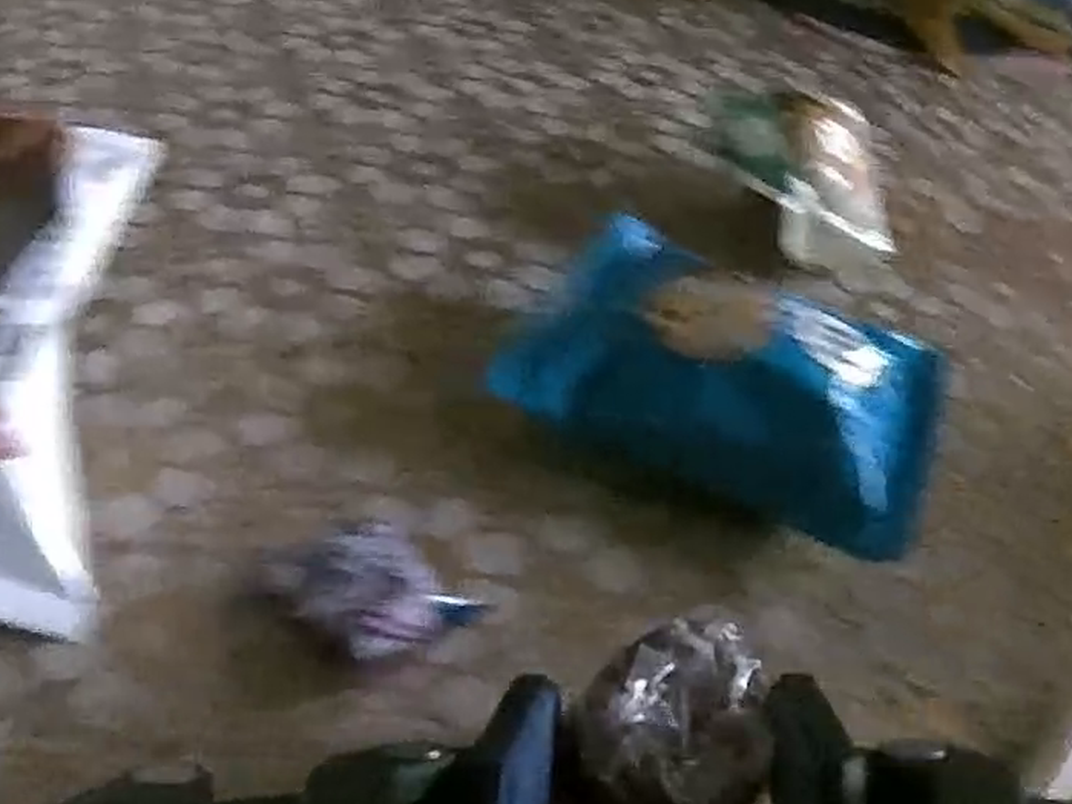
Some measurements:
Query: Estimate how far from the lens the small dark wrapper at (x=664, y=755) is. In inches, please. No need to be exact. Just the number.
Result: 5
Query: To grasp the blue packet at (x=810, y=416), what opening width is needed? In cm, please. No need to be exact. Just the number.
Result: 4
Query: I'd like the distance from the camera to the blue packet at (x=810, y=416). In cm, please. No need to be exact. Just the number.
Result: 22
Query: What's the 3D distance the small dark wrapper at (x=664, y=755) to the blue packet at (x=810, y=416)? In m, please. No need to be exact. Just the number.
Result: 0.10
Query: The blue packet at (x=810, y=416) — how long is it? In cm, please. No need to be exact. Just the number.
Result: 8
